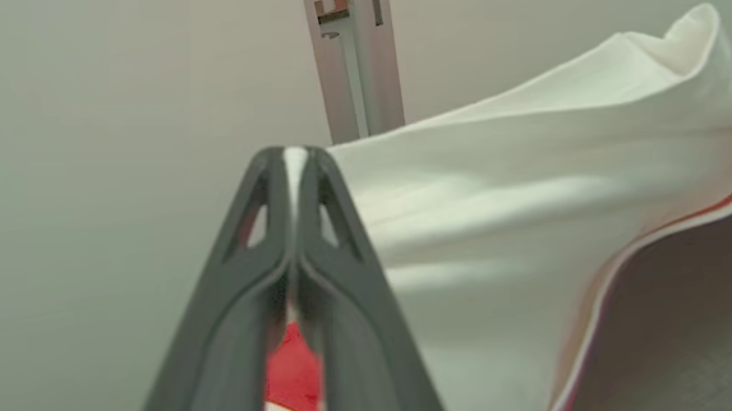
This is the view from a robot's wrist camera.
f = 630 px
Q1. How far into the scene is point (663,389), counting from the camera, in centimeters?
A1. 30.3

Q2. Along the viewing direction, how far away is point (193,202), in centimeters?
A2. 59.1

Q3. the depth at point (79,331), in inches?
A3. 23.3

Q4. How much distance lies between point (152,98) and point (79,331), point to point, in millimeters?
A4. 244

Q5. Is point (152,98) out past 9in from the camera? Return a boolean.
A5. True

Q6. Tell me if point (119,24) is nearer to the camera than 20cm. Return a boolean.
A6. False

